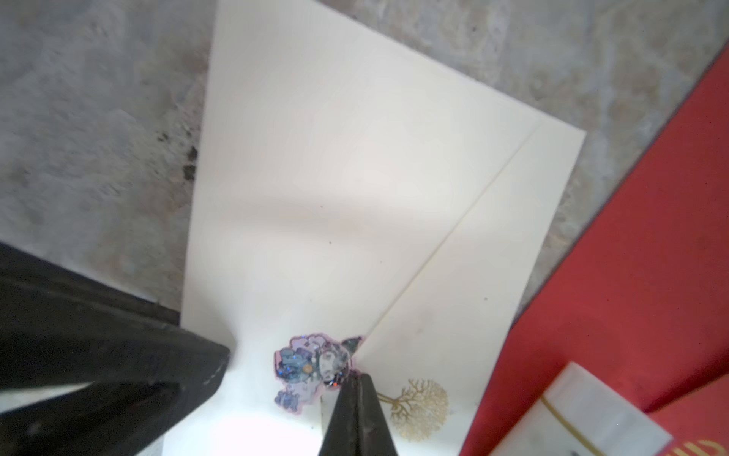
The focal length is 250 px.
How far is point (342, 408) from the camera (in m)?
0.07
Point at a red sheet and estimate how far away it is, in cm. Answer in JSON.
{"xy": [628, 311], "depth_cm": 8.9}
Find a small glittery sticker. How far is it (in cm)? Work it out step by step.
Pixel: (312, 364)
Opposite edges: (275, 373), (349, 373)
Span in pixels = 349 - 275 = 74 px
True span: about 2.8 cm
Distance from the camera = focal length * true span / span in pixels = 250 * 2.8 / 74 = 9.5 cm
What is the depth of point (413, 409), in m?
0.10
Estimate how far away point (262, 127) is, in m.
0.08
